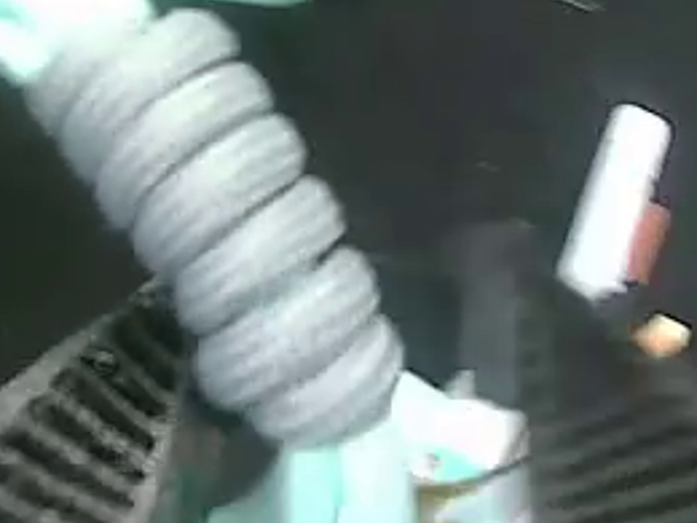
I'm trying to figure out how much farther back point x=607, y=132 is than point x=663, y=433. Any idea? 250mm.
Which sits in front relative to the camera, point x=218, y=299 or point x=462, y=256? Point x=218, y=299.
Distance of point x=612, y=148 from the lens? 349mm.
